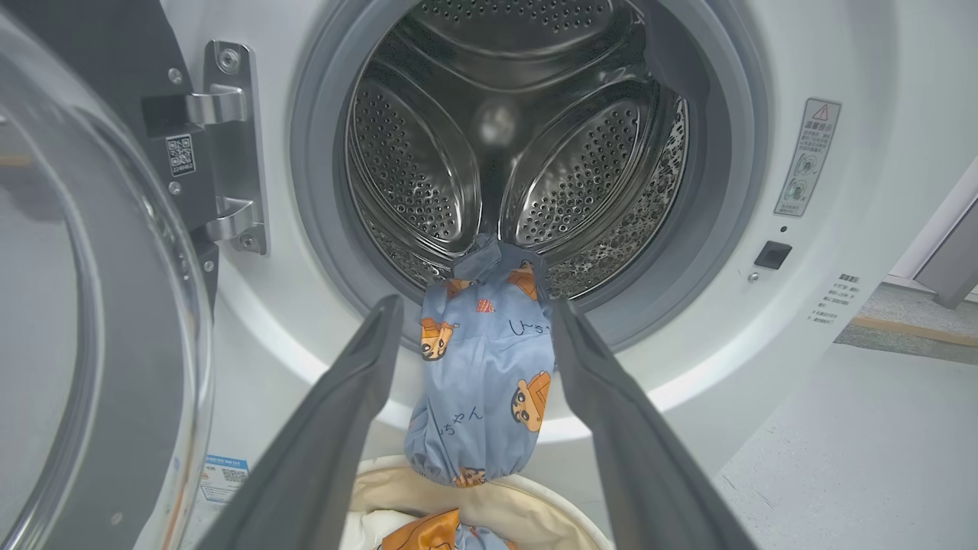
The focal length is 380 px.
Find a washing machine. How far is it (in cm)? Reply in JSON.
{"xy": [714, 147], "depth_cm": 26.8}
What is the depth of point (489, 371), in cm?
31.9
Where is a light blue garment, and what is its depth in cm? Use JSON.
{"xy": [487, 346], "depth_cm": 32.9}
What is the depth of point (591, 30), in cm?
51.0
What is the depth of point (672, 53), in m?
0.251
